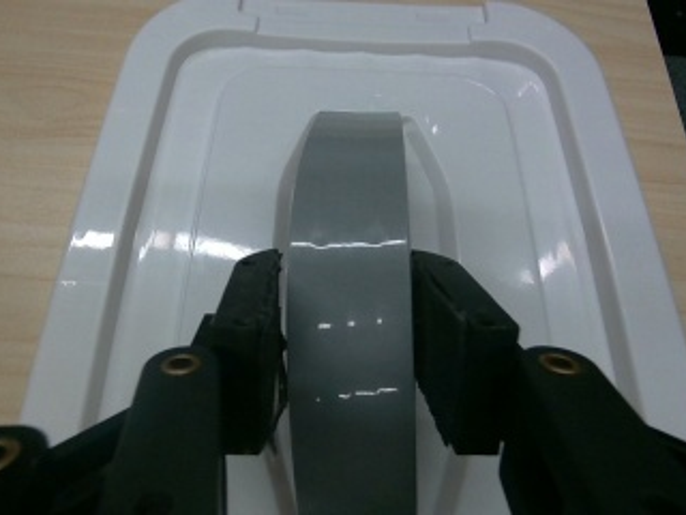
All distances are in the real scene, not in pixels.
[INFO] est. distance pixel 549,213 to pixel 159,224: 12.7 centimetres.
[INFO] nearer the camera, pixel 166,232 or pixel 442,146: Pixel 166,232.
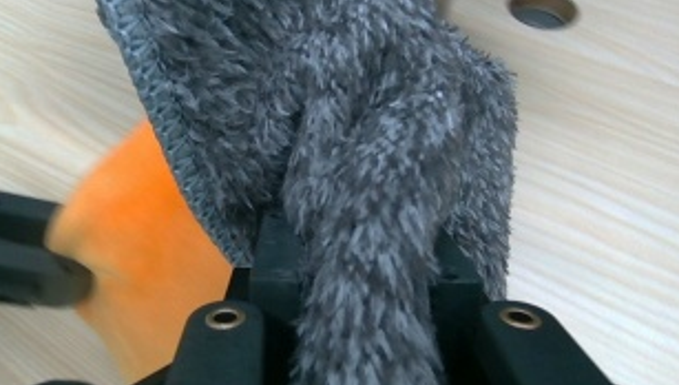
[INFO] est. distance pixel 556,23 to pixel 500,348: 35.2 centimetres.
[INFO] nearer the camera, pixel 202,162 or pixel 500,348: Pixel 500,348.
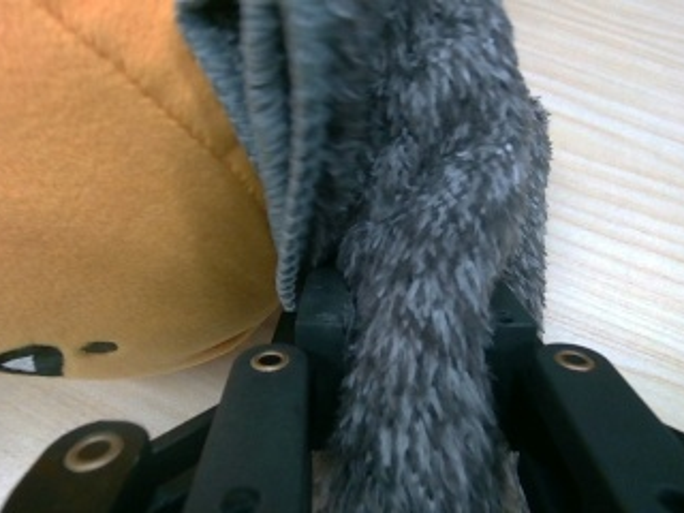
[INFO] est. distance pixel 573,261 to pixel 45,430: 17.5 centimetres.
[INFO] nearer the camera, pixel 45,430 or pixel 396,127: Pixel 396,127.
